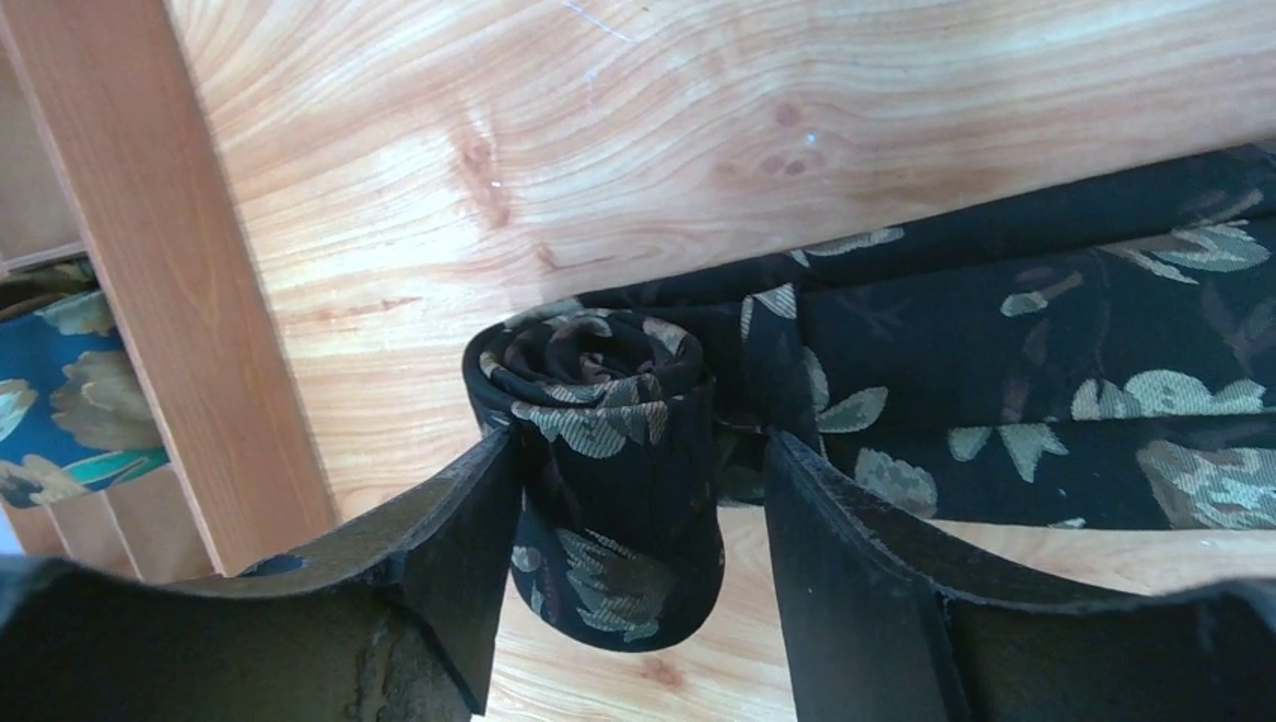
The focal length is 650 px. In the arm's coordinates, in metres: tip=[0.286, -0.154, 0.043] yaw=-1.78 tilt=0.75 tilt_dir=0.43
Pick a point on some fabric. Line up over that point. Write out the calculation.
Fabric: pixel (82, 444)
Where the gripper would land: (643, 442)
Offset right in the image ≈ -0.212 m
Offset up in the image ≈ -0.037 m
Image right, in the arm's axes = (cos(yaw), sin(yaw)) = (cos(-1.78), sin(-1.78)) = (-0.208, -0.978)
Image up, in the arm's axes = (-sin(yaw), cos(yaw)) = (0.978, -0.208)
Move = offset right × image right + offset up × image up = -0.212 × (-0.208, -0.978) + (-0.037) × (0.978, -0.208) = (0.008, 0.215) m
New position = tip + move = (0.286, -0.154) + (0.008, 0.215) = (0.294, 0.061) m
Distance to move = √(0.008² + 0.215²) = 0.215 m
Lined up before moving (within 0.02 m)? 0.215 ≥ 0.02, so no
